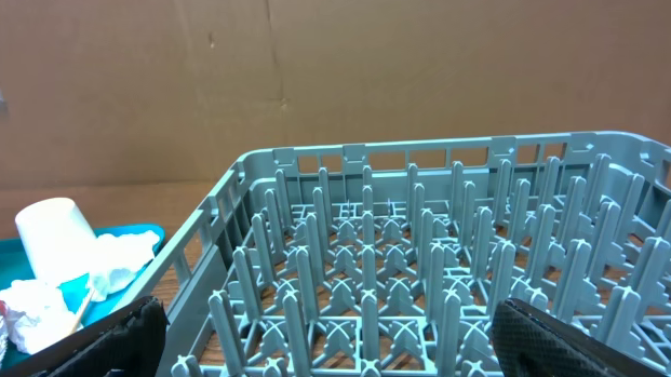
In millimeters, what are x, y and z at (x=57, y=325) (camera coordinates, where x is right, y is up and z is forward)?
(-266, -132, 328)

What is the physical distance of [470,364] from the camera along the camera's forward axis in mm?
238

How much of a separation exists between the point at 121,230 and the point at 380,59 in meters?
0.459

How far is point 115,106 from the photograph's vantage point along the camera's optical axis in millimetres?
611

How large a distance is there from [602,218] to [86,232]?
54.5 cm

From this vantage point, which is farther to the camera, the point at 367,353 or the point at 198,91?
the point at 198,91

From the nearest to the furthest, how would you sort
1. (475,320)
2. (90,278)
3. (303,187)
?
1. (475,320)
2. (90,278)
3. (303,187)

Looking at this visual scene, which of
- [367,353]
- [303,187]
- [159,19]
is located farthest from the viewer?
[159,19]

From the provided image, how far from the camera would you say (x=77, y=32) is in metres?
0.561

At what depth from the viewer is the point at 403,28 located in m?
0.520

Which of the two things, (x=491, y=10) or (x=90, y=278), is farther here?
(x=491, y=10)

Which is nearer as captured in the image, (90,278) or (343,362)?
(343,362)

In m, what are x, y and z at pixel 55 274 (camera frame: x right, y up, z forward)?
(-0.326, -0.101, 0.399)

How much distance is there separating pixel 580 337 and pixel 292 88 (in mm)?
552

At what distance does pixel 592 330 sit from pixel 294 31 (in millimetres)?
510

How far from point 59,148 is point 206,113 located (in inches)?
12.47

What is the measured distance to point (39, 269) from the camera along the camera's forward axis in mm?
396

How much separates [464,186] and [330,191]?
0.171 meters

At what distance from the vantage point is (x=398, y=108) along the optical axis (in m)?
0.574

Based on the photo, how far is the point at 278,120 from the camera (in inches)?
23.57

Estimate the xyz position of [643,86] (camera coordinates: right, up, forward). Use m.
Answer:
(0.463, 0.153, 0.531)

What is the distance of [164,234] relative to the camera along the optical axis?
0.462 metres

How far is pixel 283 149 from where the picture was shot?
18.25 inches
